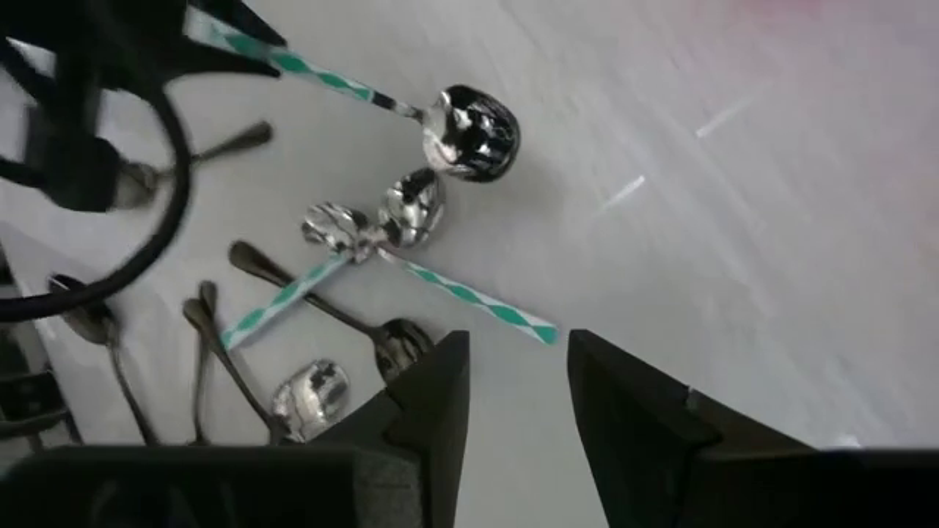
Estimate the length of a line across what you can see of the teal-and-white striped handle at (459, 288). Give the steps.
Physical span: about 12.4 cm
Edge pixels: (379, 248), (556, 337)
Span in the image = sqrt((556 - 379)^2 + (337 - 248)^2) = 198 px
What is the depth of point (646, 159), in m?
0.252
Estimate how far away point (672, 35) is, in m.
0.249
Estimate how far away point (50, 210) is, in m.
0.426
